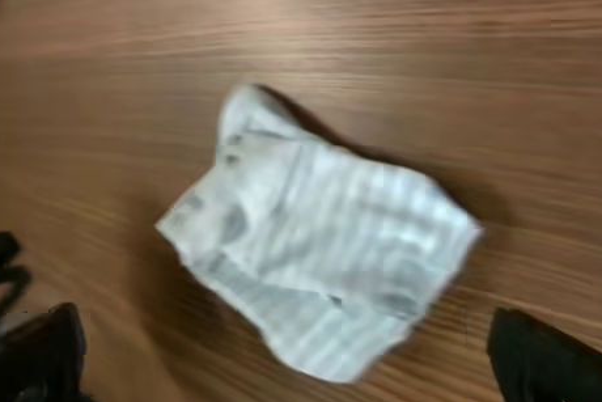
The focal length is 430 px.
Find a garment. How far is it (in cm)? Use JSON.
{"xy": [318, 232], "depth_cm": 21.0}
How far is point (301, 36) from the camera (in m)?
0.24
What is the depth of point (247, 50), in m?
0.26
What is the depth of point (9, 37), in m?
0.44
